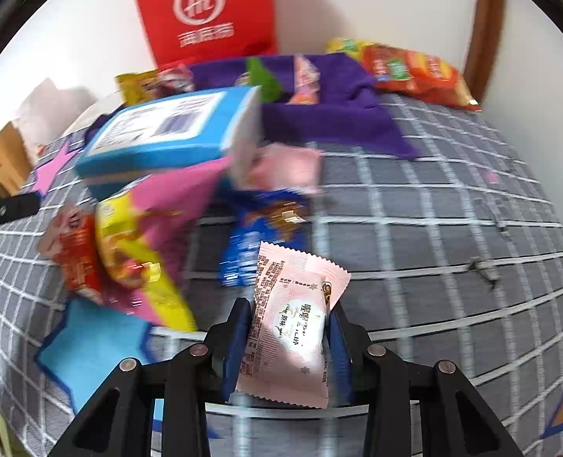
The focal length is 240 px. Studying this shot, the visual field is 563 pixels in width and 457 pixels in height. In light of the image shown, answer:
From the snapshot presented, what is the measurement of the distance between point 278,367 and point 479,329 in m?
0.125

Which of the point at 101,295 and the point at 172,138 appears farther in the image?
the point at 172,138

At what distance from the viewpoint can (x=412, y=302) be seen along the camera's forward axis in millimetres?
121

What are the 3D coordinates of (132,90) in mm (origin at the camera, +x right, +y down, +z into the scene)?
(-179, -170, 213)

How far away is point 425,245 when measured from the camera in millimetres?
143

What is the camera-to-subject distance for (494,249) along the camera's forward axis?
133 millimetres

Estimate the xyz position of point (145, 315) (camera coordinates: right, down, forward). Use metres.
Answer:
(-0.081, 0.050, 0.120)

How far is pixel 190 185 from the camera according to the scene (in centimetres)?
11.1

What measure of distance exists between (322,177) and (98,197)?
0.204 m

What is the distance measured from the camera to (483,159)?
0.201m

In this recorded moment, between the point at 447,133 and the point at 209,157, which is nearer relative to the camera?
the point at 209,157

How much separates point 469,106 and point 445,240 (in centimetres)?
30.3

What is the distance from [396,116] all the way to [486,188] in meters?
0.135

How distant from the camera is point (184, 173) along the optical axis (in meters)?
0.113

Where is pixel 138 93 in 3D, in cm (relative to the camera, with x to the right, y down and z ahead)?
(-17.3, -16.8, 22.1)

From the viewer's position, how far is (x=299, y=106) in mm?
191

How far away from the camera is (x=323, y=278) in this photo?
109mm

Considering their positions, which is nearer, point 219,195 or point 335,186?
point 219,195

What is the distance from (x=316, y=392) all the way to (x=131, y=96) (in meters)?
0.332

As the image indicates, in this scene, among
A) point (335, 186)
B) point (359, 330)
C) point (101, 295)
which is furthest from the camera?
point (335, 186)

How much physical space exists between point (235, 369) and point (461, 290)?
0.466ft

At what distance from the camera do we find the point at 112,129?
16.1 centimetres

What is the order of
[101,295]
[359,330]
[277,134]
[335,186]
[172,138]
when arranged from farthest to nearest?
[277,134], [335,186], [172,138], [101,295], [359,330]
